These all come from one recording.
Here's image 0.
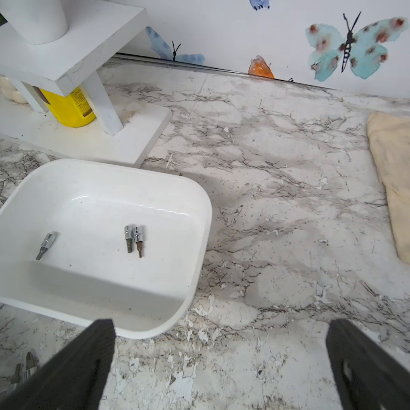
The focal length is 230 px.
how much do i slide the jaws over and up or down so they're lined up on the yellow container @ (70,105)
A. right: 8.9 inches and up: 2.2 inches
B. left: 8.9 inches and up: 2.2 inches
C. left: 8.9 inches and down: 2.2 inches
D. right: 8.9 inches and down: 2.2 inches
B.

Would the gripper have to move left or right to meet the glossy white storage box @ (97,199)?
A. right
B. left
B.

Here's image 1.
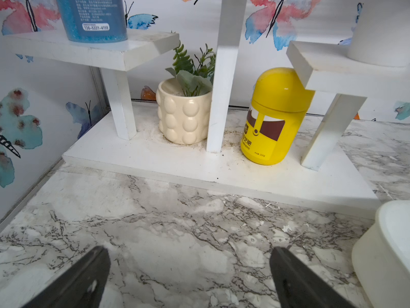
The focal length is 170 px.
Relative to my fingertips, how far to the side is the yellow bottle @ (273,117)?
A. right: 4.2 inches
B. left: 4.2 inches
A.

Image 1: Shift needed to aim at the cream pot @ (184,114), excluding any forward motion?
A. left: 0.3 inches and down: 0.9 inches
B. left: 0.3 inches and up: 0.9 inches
B.

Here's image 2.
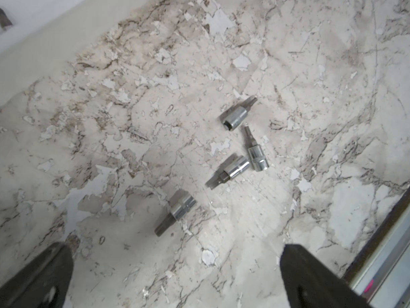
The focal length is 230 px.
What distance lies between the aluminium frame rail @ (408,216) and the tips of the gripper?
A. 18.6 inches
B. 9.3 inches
B.

